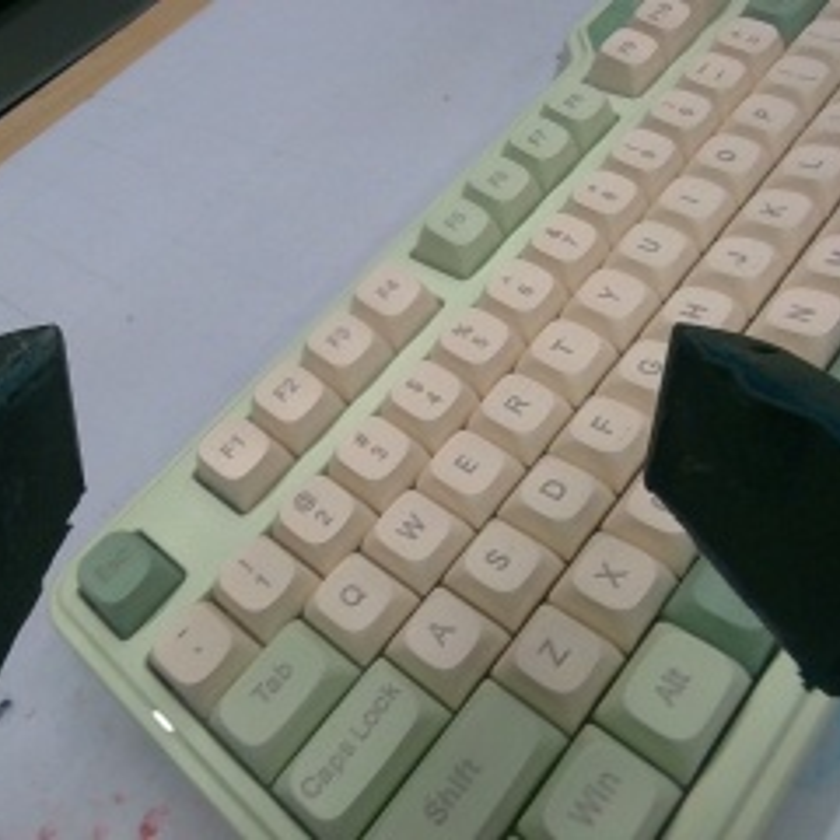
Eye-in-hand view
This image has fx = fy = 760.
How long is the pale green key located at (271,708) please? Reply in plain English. The overall length of the pale green key located at (271,708) works out to 2.5 cm.
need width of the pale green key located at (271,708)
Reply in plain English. Edge to edge, the pale green key located at (271,708) spans 1.7 cm.
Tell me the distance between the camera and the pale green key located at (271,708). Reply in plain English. From where the picture was taken, the pale green key located at (271,708) is about 14.4 cm away.
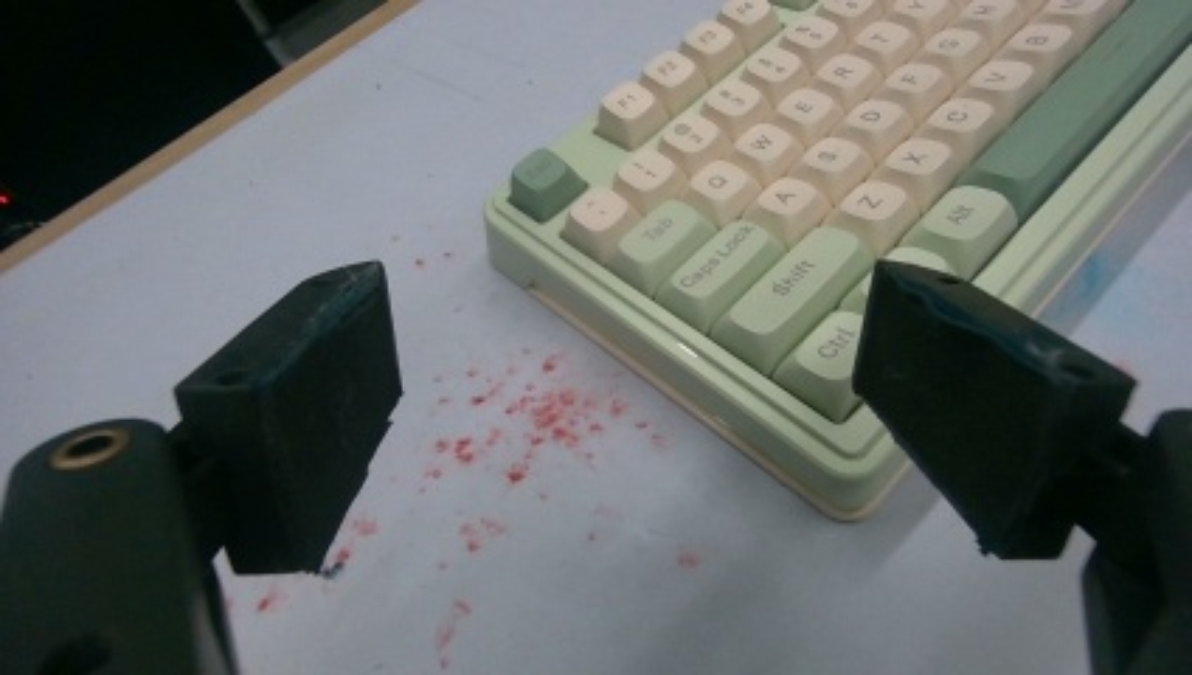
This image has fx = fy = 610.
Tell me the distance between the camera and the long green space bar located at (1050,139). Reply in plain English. From where the picture was taken, the long green space bar located at (1050,139) is about 14.8 cm away.
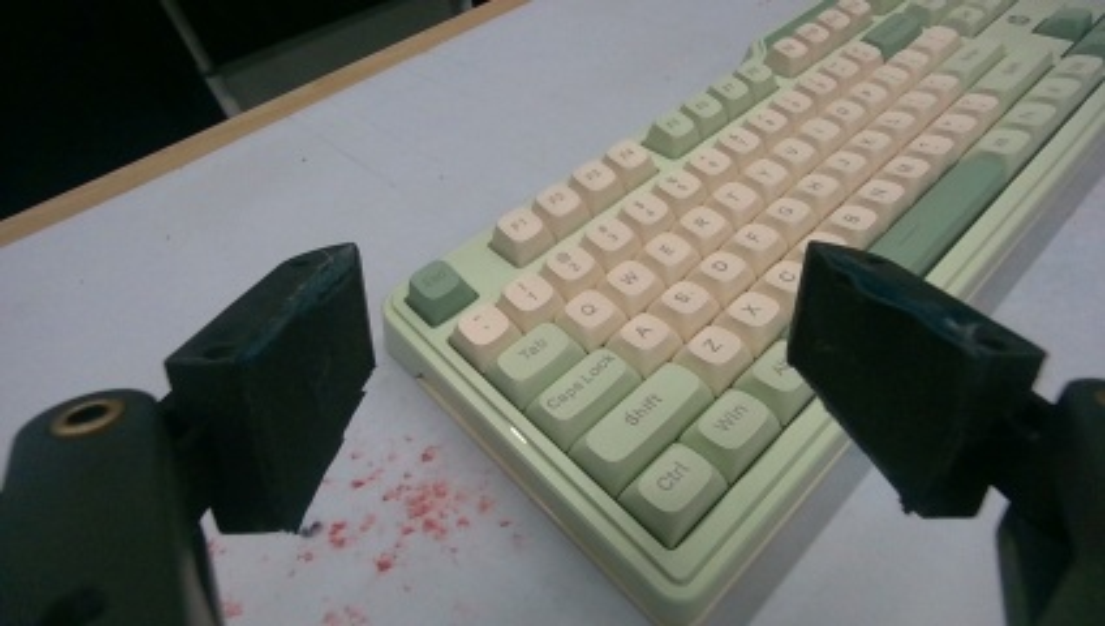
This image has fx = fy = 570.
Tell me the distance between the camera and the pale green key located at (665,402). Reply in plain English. From where the picture was taken, the pale green key located at (665,402) is about 15.6 cm away.
